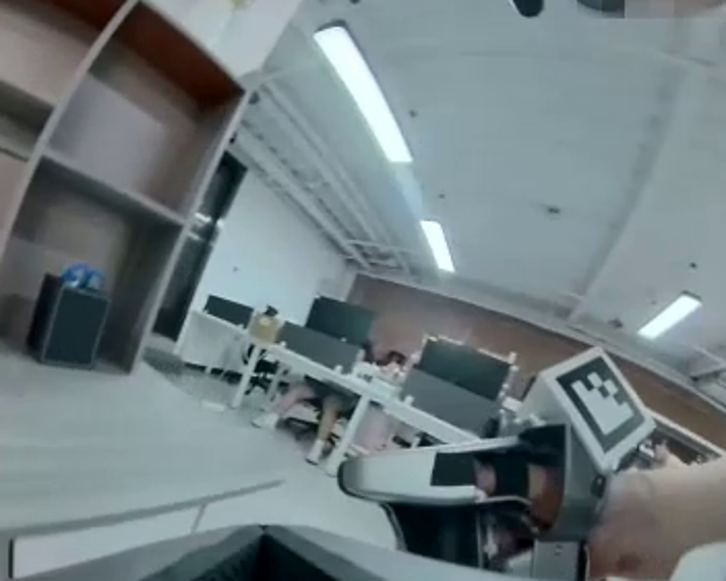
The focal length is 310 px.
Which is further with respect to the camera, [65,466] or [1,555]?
[65,466]

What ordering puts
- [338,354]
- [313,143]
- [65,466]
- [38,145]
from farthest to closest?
[313,143], [338,354], [38,145], [65,466]

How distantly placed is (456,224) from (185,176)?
353.0 centimetres

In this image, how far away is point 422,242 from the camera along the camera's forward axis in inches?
174.14

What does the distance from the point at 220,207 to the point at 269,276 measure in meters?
1.119

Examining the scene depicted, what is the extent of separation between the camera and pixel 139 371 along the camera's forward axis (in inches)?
17.20

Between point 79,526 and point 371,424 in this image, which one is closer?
point 79,526

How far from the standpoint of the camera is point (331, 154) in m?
3.063

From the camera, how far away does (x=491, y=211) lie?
3280mm

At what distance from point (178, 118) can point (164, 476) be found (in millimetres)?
597

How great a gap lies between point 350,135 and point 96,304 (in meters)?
2.932

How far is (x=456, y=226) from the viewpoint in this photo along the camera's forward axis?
12.379ft

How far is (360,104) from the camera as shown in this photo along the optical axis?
1934 millimetres

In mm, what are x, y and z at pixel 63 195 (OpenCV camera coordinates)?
(-427, -181, 344)

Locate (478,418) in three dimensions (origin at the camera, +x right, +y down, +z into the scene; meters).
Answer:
(0.732, 0.727, 1.838)

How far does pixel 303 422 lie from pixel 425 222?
232.5cm

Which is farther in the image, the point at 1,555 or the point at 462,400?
the point at 462,400

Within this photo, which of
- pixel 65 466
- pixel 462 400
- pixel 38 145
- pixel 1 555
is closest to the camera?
pixel 1 555

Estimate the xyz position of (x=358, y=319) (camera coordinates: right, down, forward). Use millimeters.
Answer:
(-27, 219, 2474)

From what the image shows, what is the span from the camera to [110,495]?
0.494ft

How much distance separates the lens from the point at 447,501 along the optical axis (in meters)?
0.133

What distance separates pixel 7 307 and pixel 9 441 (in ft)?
0.996

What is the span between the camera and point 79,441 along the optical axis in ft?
0.613
